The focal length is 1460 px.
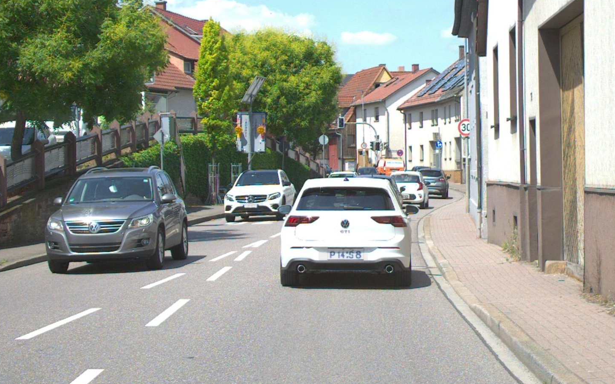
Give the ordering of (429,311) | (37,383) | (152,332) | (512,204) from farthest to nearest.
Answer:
(512,204) > (429,311) > (152,332) > (37,383)

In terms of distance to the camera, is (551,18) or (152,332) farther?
(551,18)

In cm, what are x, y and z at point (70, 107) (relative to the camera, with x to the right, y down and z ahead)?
(-522, -186, 3222)

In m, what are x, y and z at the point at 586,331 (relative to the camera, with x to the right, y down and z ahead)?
(2.41, 1.20, 12.51)

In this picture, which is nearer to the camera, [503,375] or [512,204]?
[503,375]

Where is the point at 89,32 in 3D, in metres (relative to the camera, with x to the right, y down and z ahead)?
(-4.80, -3.51, 32.26)

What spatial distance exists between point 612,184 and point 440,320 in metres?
2.31

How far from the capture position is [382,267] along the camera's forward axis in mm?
18244

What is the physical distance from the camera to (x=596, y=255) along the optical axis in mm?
18809

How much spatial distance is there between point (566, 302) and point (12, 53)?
1867 centimetres

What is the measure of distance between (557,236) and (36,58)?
47.7ft

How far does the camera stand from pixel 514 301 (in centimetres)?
1658

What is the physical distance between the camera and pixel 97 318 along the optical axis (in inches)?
597

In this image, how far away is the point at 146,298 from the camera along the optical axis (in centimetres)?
1749

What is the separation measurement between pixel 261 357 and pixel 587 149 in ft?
28.3

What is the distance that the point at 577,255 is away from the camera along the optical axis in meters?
20.1

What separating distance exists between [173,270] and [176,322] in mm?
8107

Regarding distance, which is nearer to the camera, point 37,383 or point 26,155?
point 37,383

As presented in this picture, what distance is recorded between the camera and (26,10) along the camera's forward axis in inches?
1224

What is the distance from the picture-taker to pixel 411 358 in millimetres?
11878

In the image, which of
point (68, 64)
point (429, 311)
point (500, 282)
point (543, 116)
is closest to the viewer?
point (429, 311)

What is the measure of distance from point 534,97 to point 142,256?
6.69 m

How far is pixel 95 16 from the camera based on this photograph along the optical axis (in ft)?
104
